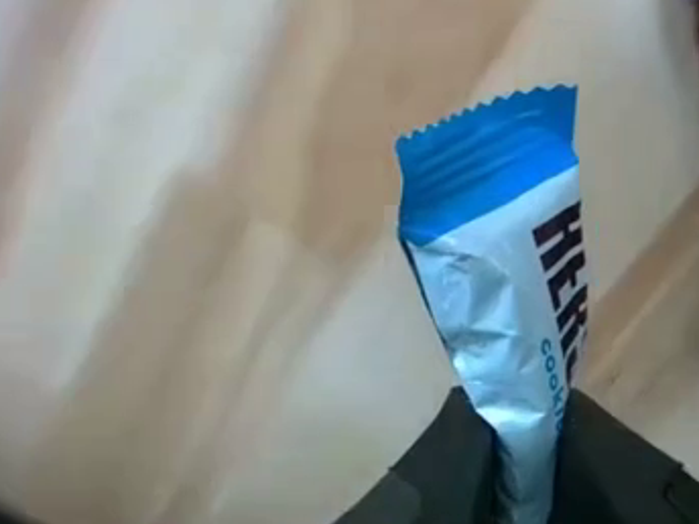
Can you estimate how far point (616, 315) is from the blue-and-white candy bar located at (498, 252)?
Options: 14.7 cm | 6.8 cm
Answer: 6.8 cm
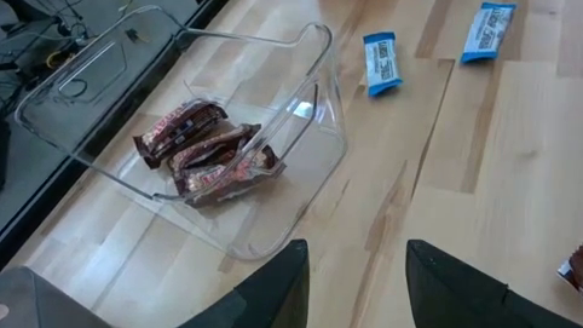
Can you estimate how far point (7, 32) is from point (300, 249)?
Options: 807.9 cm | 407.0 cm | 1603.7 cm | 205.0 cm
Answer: 407.0 cm
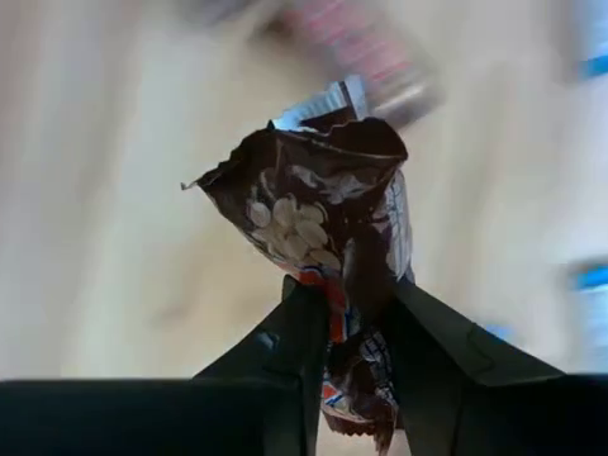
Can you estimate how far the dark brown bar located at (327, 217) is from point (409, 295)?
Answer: 2.5 cm
